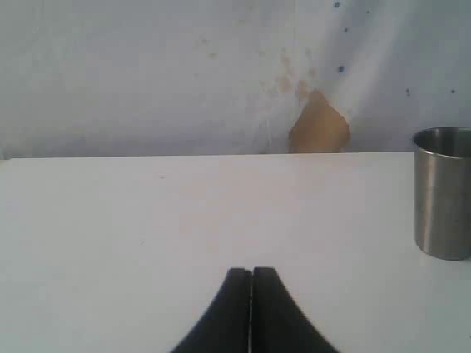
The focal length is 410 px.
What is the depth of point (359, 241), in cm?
46.1
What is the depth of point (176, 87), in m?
0.718
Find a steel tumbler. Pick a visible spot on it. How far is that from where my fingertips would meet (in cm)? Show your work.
Where the fingertips would meet: at (249, 290), depth ≈ 12.0 cm
Steel tumbler: at (458, 191), depth ≈ 38.2 cm
Forward = object depth - fingertip depth = 38.2 - 12.0 = 26.2 cm
Right of the fingertips ≈ 19.6 cm
Down from the fingertips ≈ -2.2 cm
Straight-line distance = √(forward² + right² + down²) = √(26.2² + 19.6² + (-2.2)²) = 32.8 cm
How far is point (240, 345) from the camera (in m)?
0.076
